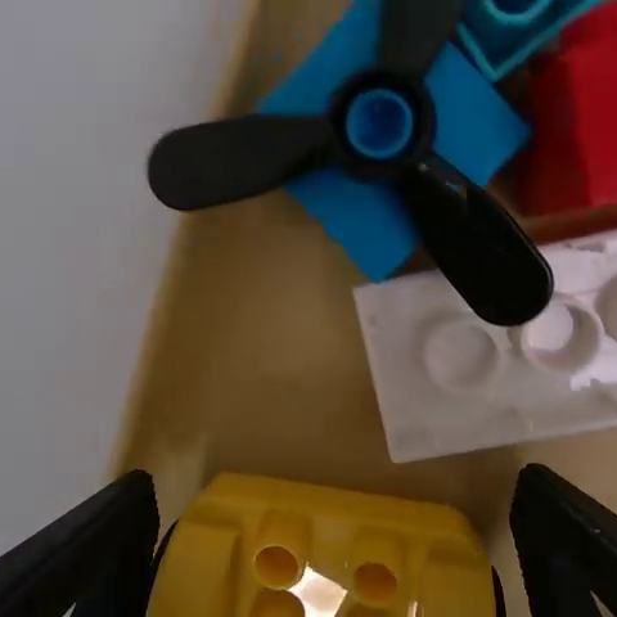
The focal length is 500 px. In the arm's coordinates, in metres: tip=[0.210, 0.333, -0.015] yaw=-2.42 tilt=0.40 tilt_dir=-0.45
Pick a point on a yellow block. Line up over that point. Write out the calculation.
Yellow block: pixel (328, 554)
Going straight down, the gripper lands at: (336, 495)
Gap right in the picture ≈ 0.000 m
Gap up in the picture ≈ -0.006 m
Picture right, in the arm's axes = (cos(yaw), sin(yaw)) = (cos(-2.42), sin(-2.42)) = (-0.751, -0.661)
Picture up, in the arm's axes = (-sin(yaw), cos(yaw)) = (0.661, -0.751)
Move = gap right × picture right + gap up × picture up = 0.000 × (-0.751, -0.661) + (-0.006) × (0.661, -0.751) = (-0.004, 0.005) m
Goal = tip + move = (0.210, 0.333) + (-0.004, 0.005) = (0.206, 0.338) m
Length of the move = √((-0.004)² + 0.005²) = 0.006 m
Lined up to begin with (within 0.02 m)? 0.006 < 0.02, so yes
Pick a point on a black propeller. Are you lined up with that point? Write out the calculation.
Black propeller: pixel (379, 122)
Going straight down, the gripper lands at: (336, 495)
Gap right in the picture ≈ 0.009 m
Gap up in the picture ≈ 0.062 m
Picture right, in the arm's axes = (cos(yaw), sin(yaw)) = (cos(-2.42), sin(-2.42)) = (-0.751, -0.661)
Picture up, in the arm's axes = (-sin(yaw), cos(yaw)) = (0.661, -0.751)
Move = gap right × picture right + gap up × picture up = 0.009 × (-0.751, -0.661) + 0.062 × (0.661, -0.751) = (0.034, -0.053) m
Goal = tip + move = (0.210, 0.333) + (0.034, -0.053) = (0.244, 0.280) m
Length of the move = √(0.034² + (-0.053)²) = 0.063 m
Lined up (within 0.02 m)? 0.063 ≥ 0.02, so no
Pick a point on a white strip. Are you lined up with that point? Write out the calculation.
White strip: pixel (554, 341)
Going straight down, the gripper lands at: (336, 495)
Gap right in the picture ≈ 0.037 m
Gap up in the picture ≈ 0.030 m
Picture right, in the arm's axes = (cos(yaw), sin(yaw)) = (cos(-2.42), sin(-2.42)) = (-0.751, -0.661)
Picture up, in the arm's axes = (-sin(yaw), cos(yaw)) = (0.661, -0.751)
Move = gap right × picture right + gap up × picture up = 0.037 × (-0.751, -0.661) + 0.030 × (0.661, -0.751) = (-0.008, -0.047) m
Goal = tip + move = (0.210, 0.333) + (-0.008, -0.047) = (0.202, 0.286) m
Length of the move = √((-0.008)² + (-0.047)²) = 0.048 m
Lined up (within 0.02 m)? 0.048 ≥ 0.02, so no
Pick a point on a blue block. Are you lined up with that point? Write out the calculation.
Blue block: pixel (348, 219)
Going straight down, the gripper lands at: (336, 495)
Gap right in the picture ≈ 0.004 m
Gap up in the picture ≈ 0.050 m
Picture right, in the arm's axes = (cos(yaw), sin(yaw)) = (cos(-2.42), sin(-2.42)) = (-0.751, -0.661)
Picture up, in the arm's axes = (-sin(yaw), cos(yaw)) = (0.661, -0.751)
Move = gap right × picture right + gap up × picture up = 0.004 × (-0.751, -0.661) + 0.050 × (0.661, -0.751) = (0.030, -0.040) m
Goal = tip + move = (0.210, 0.333) + (0.030, -0.040) = (0.240, 0.293) m
Length of the move = √(0.030² + (-0.040)²) = 0.050 m
Lined up (within 0.02 m)? 0.050 ≥ 0.02, so no
